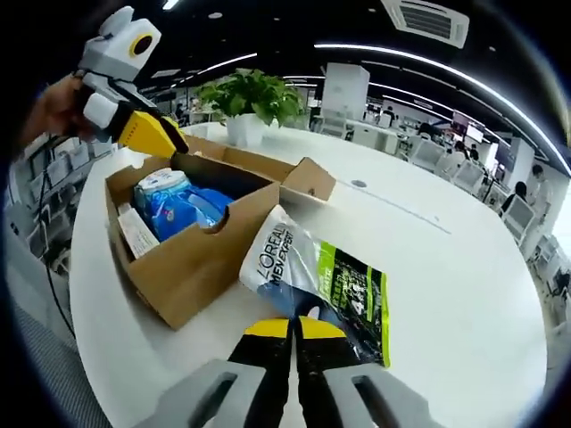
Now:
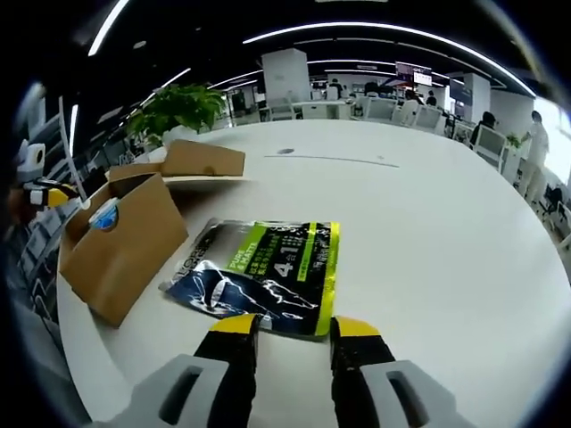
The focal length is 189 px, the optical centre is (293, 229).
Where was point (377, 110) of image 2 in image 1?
[426, 152]
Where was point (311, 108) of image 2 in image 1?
[364, 130]
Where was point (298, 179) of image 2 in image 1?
[375, 222]
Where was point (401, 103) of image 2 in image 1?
[448, 151]
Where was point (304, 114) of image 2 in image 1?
[355, 134]
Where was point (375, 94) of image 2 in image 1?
[427, 136]
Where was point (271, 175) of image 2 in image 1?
[350, 207]
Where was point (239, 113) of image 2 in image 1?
hidden
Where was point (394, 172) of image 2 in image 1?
[447, 238]
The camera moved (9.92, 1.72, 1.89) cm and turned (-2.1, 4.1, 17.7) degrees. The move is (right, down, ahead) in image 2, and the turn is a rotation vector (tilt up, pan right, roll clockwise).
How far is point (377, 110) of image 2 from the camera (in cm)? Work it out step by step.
In image 1: (426, 152)
Lens distortion: too large to triangulate
Estimated depth ≈ 187.1 cm
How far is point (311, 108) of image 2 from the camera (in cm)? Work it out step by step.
In image 1: (364, 130)
Lens distortion: too large to triangulate
Estimated depth ≈ 257.5 cm
